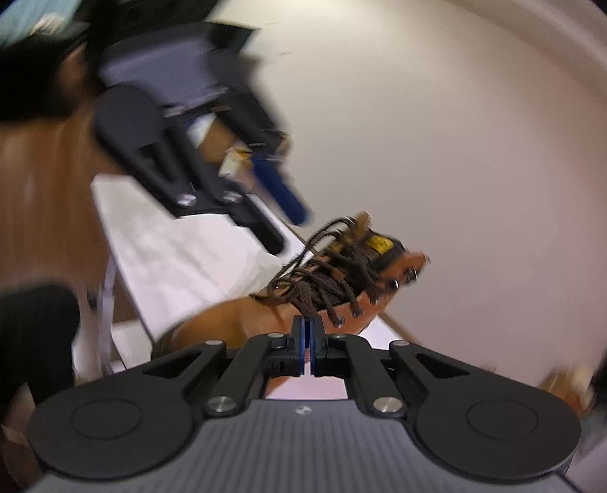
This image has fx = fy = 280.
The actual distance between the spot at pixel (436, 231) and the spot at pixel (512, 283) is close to 0.6 metres.
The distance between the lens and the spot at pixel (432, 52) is 1.3 metres.
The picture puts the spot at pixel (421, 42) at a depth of 1.3 metres.
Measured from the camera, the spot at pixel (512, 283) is 1.4 metres away.
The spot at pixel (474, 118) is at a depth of 1.3 metres.
